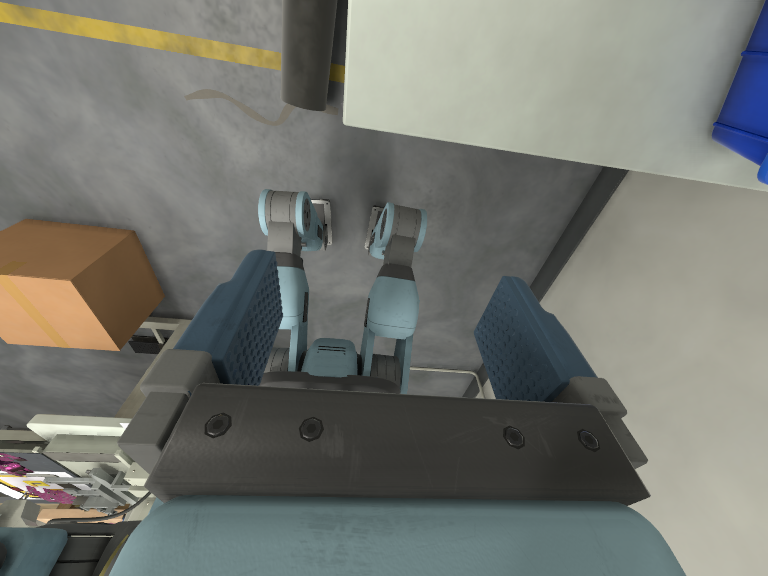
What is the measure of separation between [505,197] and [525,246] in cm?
31.2

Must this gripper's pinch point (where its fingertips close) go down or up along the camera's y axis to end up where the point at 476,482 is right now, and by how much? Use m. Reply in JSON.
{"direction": "down", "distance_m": 0.033}

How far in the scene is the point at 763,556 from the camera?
2.207 ft

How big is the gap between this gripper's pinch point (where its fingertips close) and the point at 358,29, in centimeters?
39.6

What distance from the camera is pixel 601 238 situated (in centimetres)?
120.2

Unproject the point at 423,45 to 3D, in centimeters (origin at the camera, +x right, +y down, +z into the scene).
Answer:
(5.1, -31.0, 36.8)

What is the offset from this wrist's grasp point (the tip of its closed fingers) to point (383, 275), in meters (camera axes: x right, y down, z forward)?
(-0.003, -0.039, 0.662)

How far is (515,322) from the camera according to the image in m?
0.11

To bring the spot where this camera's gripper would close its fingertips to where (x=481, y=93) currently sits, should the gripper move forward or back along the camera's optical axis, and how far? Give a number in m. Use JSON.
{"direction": "forward", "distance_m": 0.271}

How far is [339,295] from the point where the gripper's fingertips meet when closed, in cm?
153.9

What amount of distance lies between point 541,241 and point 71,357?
10.001 feet

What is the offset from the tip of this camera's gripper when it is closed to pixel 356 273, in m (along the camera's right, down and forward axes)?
(-0.150, -0.082, 1.417)

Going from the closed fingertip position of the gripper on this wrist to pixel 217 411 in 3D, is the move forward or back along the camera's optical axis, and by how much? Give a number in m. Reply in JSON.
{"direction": "back", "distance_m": 0.074}

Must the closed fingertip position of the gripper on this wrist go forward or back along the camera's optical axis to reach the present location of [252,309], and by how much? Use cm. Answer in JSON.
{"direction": "back", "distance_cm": 3.8}

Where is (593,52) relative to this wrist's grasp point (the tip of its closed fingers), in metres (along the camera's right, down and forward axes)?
(0.273, -0.312, 0.245)

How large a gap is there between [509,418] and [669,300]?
1.24 meters

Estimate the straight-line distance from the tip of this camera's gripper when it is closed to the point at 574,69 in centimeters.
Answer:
46.9

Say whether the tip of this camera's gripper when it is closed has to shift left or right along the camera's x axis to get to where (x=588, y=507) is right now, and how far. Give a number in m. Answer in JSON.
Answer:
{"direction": "right", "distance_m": 0.038}

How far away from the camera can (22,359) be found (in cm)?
196.0

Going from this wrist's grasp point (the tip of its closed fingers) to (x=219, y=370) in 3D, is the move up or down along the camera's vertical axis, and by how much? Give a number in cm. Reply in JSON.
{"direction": "down", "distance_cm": 1.8}
